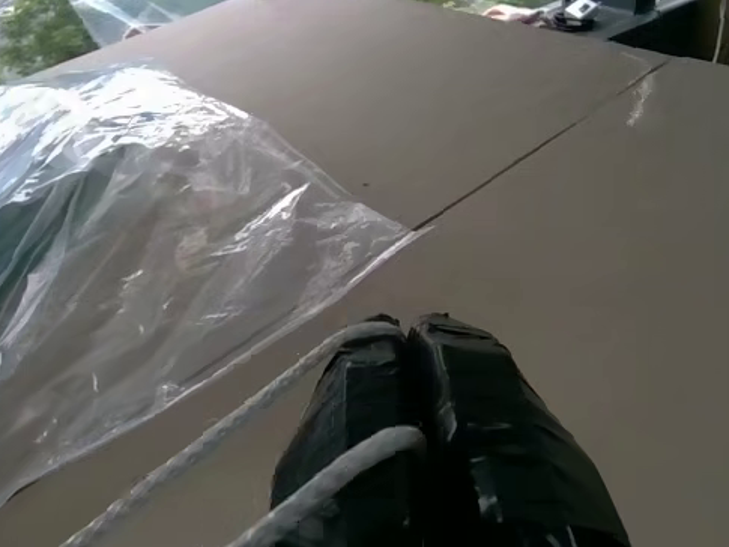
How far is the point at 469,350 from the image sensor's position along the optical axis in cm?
7.6

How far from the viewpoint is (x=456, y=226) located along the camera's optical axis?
22.8 cm

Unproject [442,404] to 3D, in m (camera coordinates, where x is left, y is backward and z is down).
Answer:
(-0.009, -0.068, 0.015)

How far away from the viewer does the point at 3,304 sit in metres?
0.18

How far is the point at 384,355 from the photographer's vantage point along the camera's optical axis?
7.8 cm

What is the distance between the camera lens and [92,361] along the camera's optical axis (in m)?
0.17

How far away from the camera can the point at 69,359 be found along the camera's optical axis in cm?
16.5

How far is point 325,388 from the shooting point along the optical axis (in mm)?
75

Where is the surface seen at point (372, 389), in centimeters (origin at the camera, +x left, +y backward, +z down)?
(-0.1, -7.0, 1.4)

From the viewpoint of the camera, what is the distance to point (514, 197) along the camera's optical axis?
9.67 inches

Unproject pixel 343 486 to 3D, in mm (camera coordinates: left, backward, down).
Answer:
(2, -57, 20)

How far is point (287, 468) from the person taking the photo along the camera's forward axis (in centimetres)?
6.4
